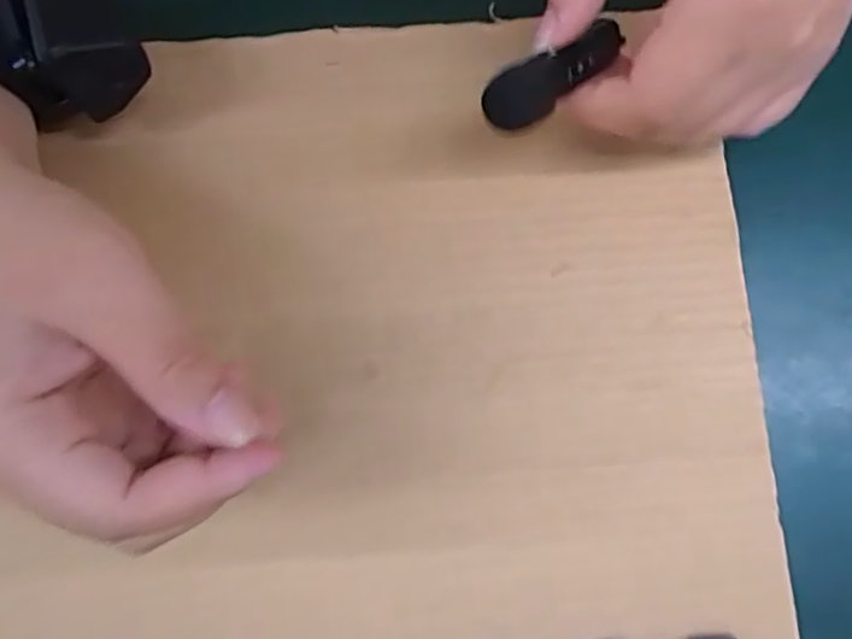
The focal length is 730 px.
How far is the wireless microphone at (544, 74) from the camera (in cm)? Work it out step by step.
Opposite edges: (482, 112), (625, 38)
Actual size across the line of sight: about 5.3 cm
Apparent size = sqrt((625 - 482)^2 + (112 - 38)^2) = 161 px
Distance from the camera = focal length * actual size / apparent size = 730 * 5.3 / 161 = 24.0 cm
